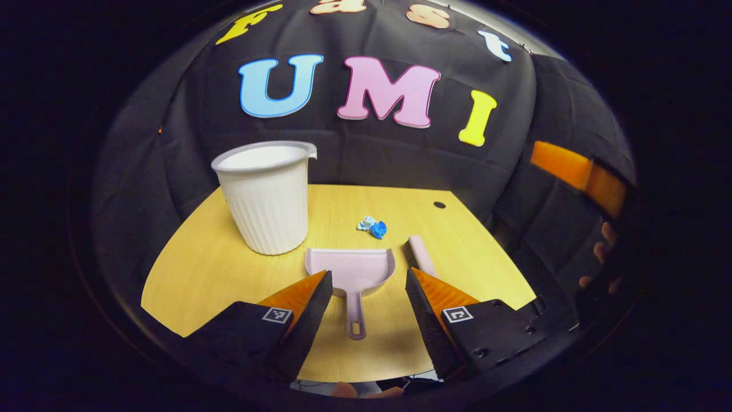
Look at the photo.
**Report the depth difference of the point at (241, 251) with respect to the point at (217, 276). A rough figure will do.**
My estimate is 91mm.

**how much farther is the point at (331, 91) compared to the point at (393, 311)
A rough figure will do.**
Depth difference is 207mm.

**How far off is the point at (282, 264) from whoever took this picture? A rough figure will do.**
About 392mm from the camera.

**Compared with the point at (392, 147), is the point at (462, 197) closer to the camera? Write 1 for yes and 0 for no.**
0

